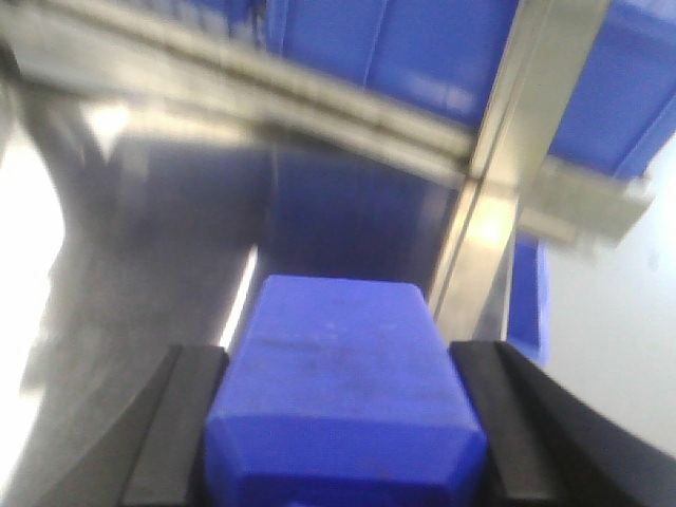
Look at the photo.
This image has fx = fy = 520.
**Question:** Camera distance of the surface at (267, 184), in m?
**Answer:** Roughly 0.505 metres.

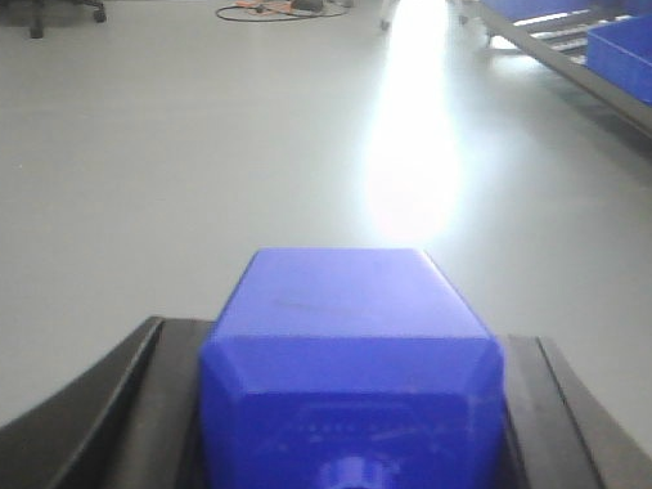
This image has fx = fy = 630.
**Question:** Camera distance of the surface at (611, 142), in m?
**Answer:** Roughly 2.347 metres.

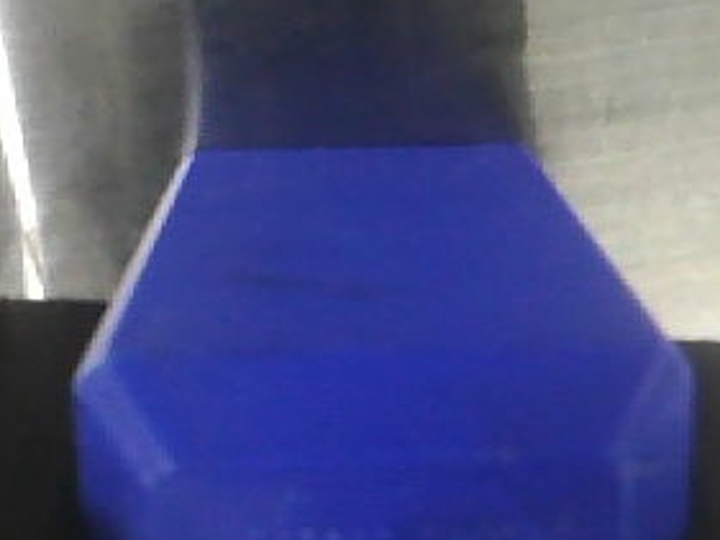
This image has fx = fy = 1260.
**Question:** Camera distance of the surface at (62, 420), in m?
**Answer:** Roughly 0.098 metres.

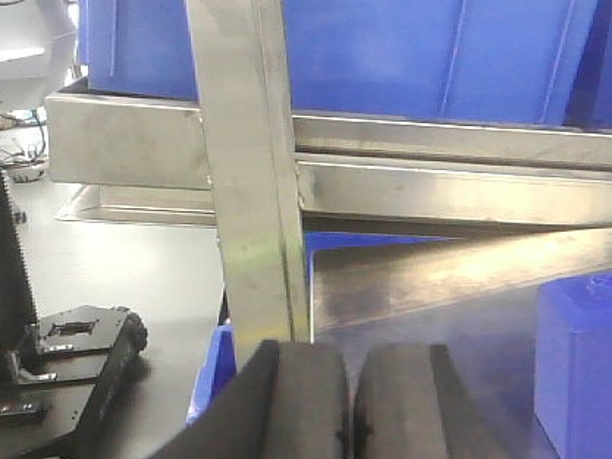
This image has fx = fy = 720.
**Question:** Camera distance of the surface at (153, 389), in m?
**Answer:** Roughly 1.637 metres.

